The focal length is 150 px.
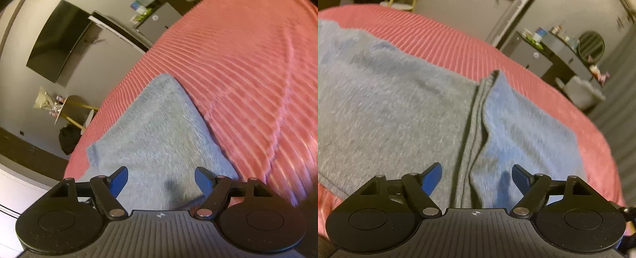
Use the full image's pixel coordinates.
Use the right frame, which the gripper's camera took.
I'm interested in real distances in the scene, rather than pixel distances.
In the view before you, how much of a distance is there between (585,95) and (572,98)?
15.6cm

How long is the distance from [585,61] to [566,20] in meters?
0.585

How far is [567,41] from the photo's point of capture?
129.1cm

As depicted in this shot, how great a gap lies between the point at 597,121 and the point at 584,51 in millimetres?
863

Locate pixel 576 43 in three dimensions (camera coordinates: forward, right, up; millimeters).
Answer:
(1236, 1108, 955)

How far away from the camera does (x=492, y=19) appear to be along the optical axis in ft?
4.535

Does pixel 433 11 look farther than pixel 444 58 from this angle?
Yes

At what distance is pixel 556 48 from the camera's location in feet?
3.904

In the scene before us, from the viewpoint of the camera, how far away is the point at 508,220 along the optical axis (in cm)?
5.6

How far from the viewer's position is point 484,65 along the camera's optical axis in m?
0.376

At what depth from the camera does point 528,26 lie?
1311 millimetres

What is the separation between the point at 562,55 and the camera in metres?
1.193

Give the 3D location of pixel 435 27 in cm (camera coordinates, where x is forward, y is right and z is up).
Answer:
(40.7, -13.5, 33.3)

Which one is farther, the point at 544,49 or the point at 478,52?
the point at 544,49

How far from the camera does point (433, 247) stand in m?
0.043

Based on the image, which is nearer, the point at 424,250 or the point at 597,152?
the point at 424,250

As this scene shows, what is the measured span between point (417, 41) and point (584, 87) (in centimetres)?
145.3
